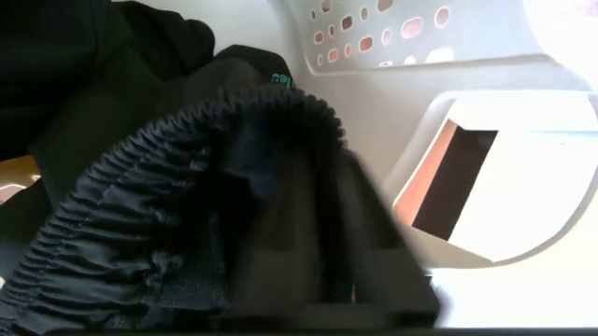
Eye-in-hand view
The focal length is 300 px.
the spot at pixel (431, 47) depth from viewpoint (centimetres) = 26
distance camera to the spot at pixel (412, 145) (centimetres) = 24
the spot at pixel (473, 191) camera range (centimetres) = 54
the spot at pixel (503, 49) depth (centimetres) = 21
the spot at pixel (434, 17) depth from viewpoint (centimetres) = 26
